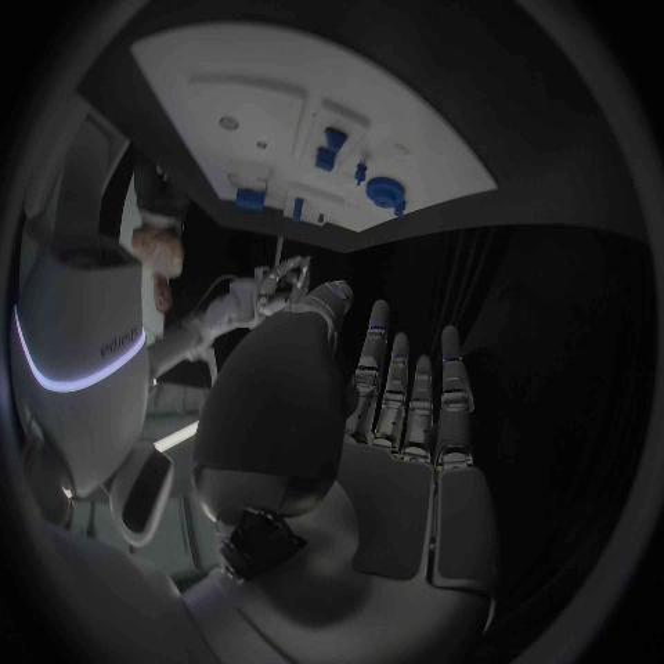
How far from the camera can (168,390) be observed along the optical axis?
153.7cm

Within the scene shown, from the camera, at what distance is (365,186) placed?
251mm

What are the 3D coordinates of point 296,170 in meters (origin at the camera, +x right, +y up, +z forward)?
(-0.058, 0.203, 0.247)

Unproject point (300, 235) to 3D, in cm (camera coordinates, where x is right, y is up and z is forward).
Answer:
(-12.4, 29.5, 66.1)

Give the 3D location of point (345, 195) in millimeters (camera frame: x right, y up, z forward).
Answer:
(20, 198, 300)

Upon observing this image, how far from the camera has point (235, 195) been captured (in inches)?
13.57

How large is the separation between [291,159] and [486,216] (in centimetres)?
31.1

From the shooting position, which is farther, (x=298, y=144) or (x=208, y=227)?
(x=208, y=227)

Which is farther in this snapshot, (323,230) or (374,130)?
(323,230)

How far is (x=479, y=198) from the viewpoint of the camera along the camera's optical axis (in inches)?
7.61

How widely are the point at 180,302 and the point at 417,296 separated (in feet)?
5.783

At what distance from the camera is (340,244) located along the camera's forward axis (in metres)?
0.663

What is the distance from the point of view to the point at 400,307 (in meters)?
1.217

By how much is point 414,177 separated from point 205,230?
1.508 metres

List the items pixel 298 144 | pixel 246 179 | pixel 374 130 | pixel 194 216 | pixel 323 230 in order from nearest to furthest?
1. pixel 374 130
2. pixel 298 144
3. pixel 246 179
4. pixel 323 230
5. pixel 194 216

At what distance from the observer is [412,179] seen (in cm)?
20.7

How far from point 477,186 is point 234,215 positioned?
24.32 inches

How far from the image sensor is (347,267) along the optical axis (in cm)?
134.3

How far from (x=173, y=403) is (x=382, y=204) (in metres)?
2.419

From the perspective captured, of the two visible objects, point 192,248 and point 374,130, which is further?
point 192,248

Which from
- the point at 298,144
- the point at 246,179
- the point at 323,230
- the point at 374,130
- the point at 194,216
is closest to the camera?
the point at 374,130

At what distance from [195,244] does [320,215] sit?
135.0 centimetres

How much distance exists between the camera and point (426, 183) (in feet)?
0.671
